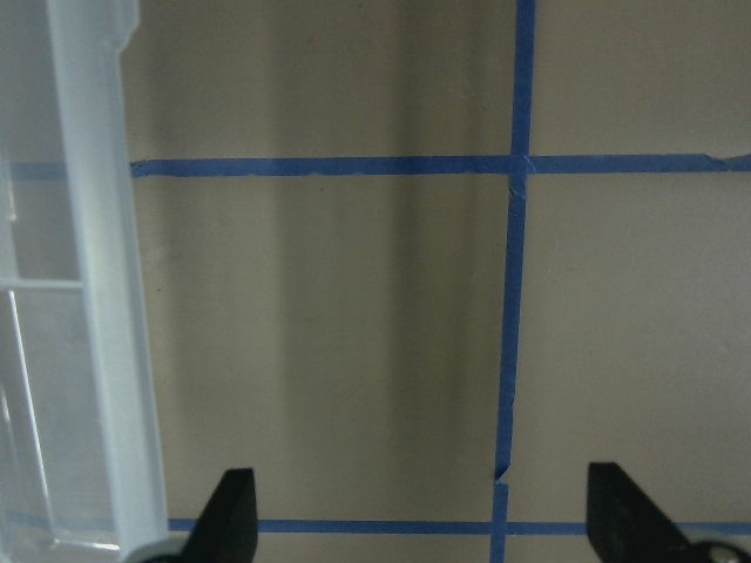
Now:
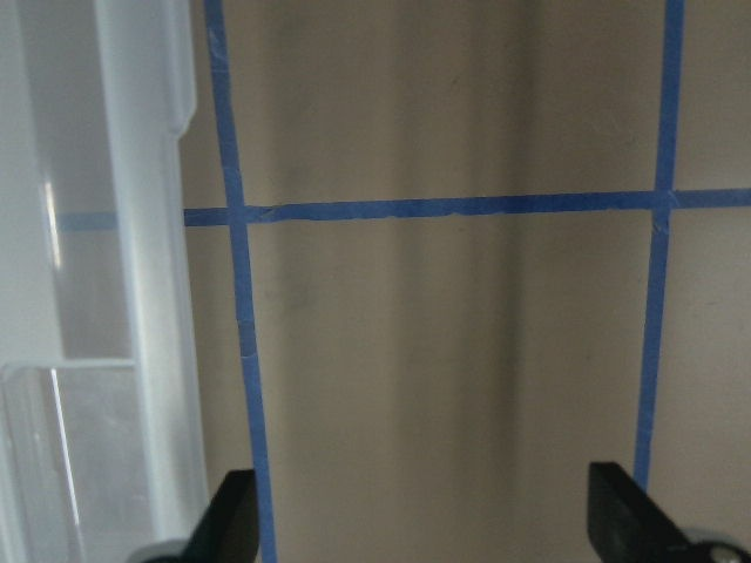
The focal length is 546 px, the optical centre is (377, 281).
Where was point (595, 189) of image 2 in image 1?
[452, 152]
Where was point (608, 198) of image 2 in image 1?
[465, 162]
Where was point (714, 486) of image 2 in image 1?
[578, 450]
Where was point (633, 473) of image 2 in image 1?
[497, 434]
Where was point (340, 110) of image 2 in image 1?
[200, 67]
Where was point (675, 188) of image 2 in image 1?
[531, 152]
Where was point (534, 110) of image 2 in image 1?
[389, 71]
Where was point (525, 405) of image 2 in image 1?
[390, 364]
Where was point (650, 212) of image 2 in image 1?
[507, 177]
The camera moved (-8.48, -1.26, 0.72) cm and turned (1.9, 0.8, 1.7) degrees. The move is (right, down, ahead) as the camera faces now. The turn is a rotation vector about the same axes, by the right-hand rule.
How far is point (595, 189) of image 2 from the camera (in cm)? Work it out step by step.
Match in image 1: (452, 152)
Lens distortion: small
Without the rotation = (452, 152) rotated by (-1.9, -0.8, -1.7) degrees = (440, 169)
Shift in x = 440 - 595 = -155 px
Pixels from centre = 440 - 377 = 63 px
Depth = (focal length · move right - pixels from centre · move ahead) / shift = (546 · (-8.48) - 63 · 0.72) / (-155) = (-4630.08 - 45.36) / (-155) = -4675.44 / (-155) = 30.2 cm
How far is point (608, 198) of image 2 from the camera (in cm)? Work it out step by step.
Match in image 1: (465, 162)
Lens distortion: small
Without the rotation = (465, 162) rotated by (-1.9, -0.8, -1.7) degrees = (453, 179)
Shift in x = 453 - 608 = -155 px
Pixels from centre = 453 - 377 = 76 px
Depth = (focal length · move right - pixels from centre · move ahead) / shift = (546 · (-8.48) - 76 · 0.72) / (-155) = (-4630.08 - 54.72) / (-155) = -4684.8 / (-155) = 30.2 cm
